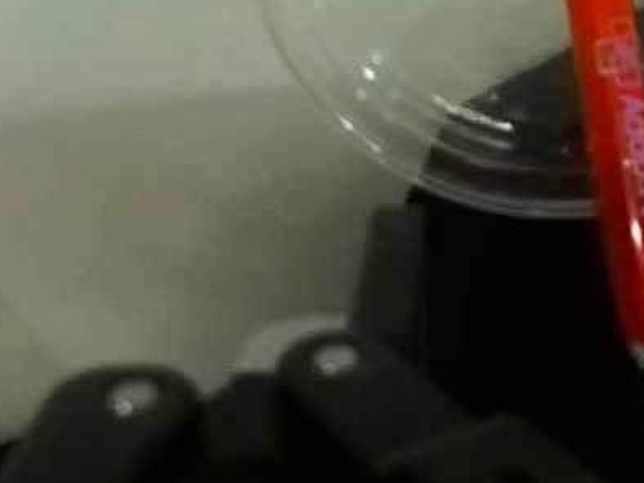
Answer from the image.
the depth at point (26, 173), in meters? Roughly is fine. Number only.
0.28

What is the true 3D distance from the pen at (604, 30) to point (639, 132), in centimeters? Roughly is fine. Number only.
2

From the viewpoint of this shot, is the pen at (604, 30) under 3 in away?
Nope.

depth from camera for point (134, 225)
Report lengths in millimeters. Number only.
282

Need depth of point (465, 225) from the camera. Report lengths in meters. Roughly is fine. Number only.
0.26

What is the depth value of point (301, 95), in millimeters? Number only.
262

